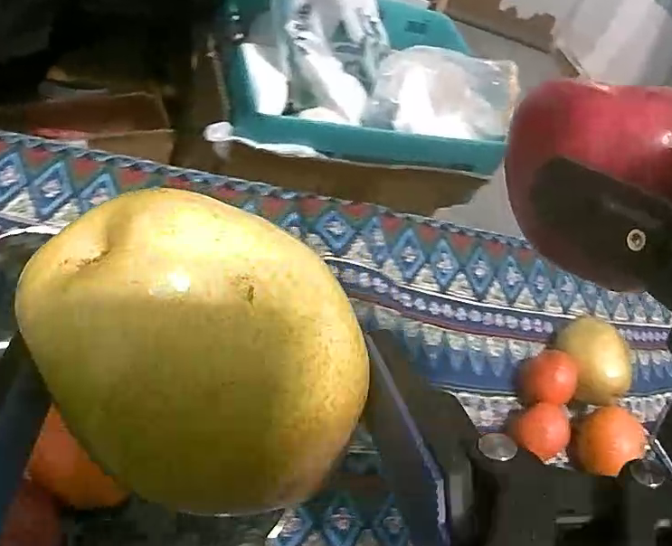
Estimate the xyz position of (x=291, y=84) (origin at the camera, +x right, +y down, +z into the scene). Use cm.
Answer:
(-4.6, -21.1, 59.9)

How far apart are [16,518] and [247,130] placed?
0.413 m

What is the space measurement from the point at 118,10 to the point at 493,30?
156.4 cm

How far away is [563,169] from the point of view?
0.450ft

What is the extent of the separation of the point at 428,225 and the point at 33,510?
35.6 centimetres

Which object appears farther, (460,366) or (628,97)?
(460,366)

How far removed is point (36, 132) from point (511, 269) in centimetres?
61.0

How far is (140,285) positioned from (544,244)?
11.7 cm

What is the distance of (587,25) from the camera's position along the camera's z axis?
1.725 meters

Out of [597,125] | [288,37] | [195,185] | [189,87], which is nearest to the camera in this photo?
[597,125]

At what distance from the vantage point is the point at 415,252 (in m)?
0.441

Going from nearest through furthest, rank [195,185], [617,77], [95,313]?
[95,313]
[195,185]
[617,77]

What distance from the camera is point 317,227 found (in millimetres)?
405

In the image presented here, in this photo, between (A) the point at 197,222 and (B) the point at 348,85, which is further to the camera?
(B) the point at 348,85

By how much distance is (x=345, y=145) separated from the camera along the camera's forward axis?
564 mm

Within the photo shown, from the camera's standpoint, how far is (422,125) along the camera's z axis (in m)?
0.621

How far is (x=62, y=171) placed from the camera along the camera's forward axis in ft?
1.165

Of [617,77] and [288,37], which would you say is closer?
[288,37]

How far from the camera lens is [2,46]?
448mm

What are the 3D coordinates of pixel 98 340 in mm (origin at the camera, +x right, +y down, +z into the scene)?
(-36, 11, 79)

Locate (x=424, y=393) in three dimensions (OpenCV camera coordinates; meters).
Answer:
(0.016, 0.021, 0.097)

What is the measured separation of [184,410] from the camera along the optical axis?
0.083m

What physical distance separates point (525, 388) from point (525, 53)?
5.524 feet
